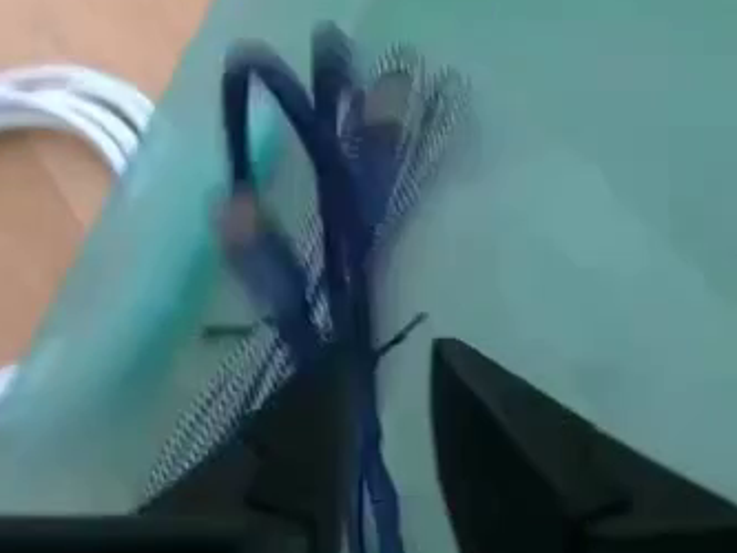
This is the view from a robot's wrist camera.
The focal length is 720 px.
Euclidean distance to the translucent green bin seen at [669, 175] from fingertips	5.8 inches.
